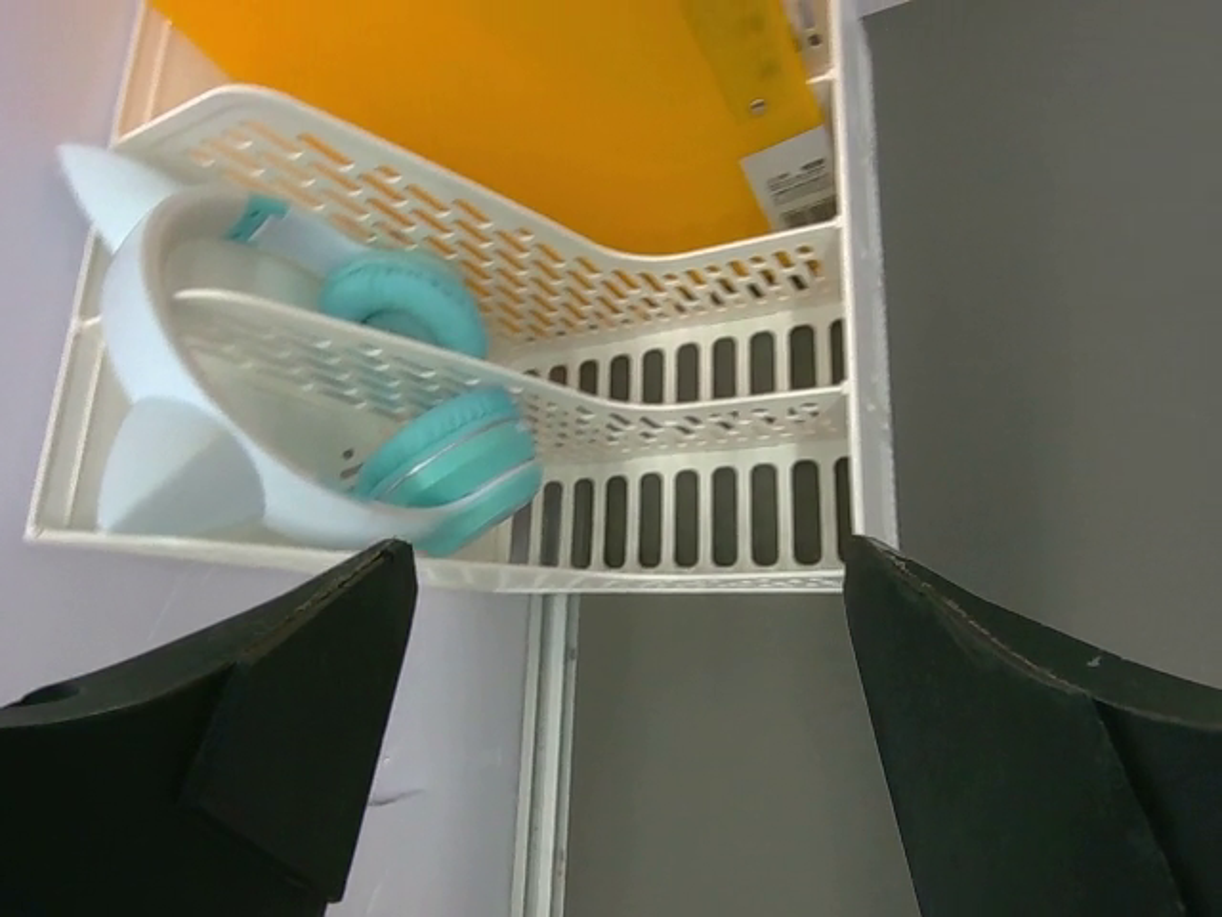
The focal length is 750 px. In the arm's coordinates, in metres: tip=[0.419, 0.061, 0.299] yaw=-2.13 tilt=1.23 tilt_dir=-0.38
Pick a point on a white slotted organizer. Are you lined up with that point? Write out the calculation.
White slotted organizer: at (701, 415)
Where the gripper would land if lowered vertically: (877, 644)
Gap right in the image ~ -0.060 m
Gap up in the image ~ 0.109 m
Image right, in the arm's axes = (cos(yaw), sin(yaw)) = (cos(-2.13), sin(-2.13)) = (-0.531, -0.848)
Image up, in the arm's axes = (-sin(yaw), cos(yaw)) = (0.848, -0.531)
Move = gap right * image right + gap up * image up = -0.060 * (-0.531, -0.848) + 0.109 * (0.848, -0.531) = (0.124, -0.007) m
New position = tip + move = (0.419, 0.061) + (0.124, -0.007) = (0.543, 0.054) m
Distance to move = sqrt(0.124**2 + (-0.007)**2) = 0.124 m
Lined up (within 0.02 m)? 0.124 >= 0.02, so no
